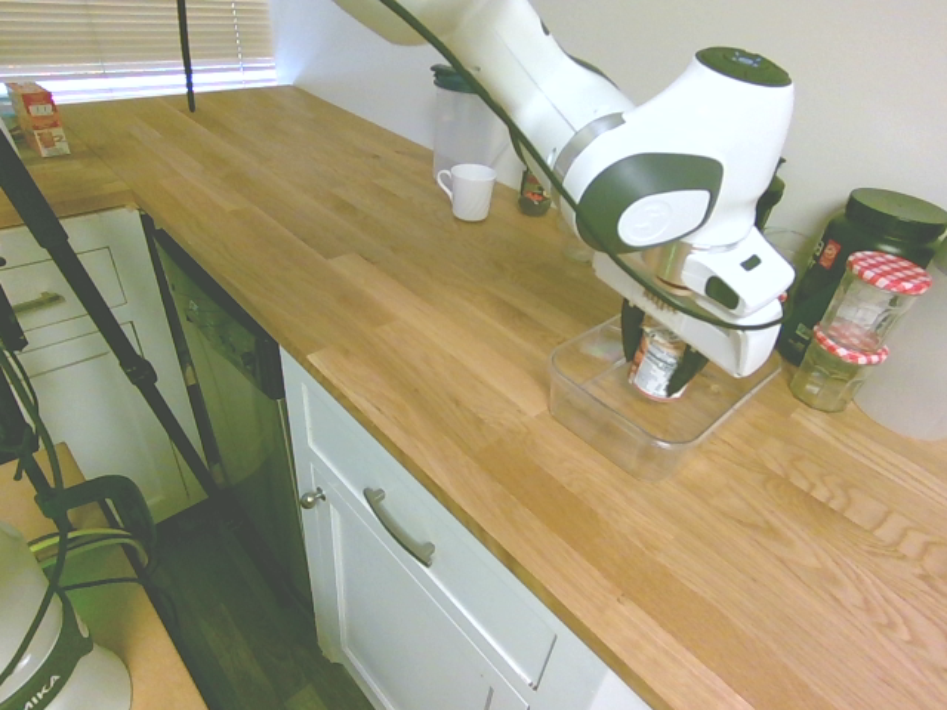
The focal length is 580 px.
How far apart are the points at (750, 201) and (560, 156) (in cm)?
15.2
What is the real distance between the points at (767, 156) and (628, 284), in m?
0.200
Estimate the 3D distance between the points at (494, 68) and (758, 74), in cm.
17.7
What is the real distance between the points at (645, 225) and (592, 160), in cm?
5.9
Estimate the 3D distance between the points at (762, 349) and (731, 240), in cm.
10.3
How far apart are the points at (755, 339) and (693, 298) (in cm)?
7.0
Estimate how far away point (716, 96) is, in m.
0.386
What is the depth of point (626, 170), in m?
0.387
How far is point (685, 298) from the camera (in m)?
0.539
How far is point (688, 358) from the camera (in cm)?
58.3
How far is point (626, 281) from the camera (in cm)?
59.4
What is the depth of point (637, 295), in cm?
59.0
